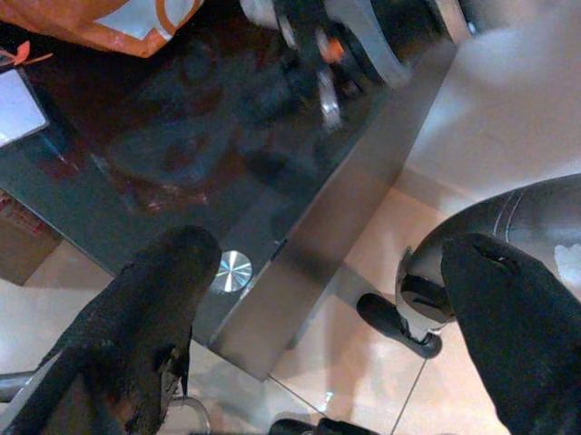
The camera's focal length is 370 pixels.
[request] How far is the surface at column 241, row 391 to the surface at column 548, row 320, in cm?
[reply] 73.1 cm
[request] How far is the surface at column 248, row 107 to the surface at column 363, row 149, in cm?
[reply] 10.0 cm
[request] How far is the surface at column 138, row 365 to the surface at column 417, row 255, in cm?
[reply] 43.6 cm
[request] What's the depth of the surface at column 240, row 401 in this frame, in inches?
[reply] 27.6 in
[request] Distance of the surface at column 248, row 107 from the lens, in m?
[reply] 0.293 m
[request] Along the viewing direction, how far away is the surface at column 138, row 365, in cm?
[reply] 6.2 cm
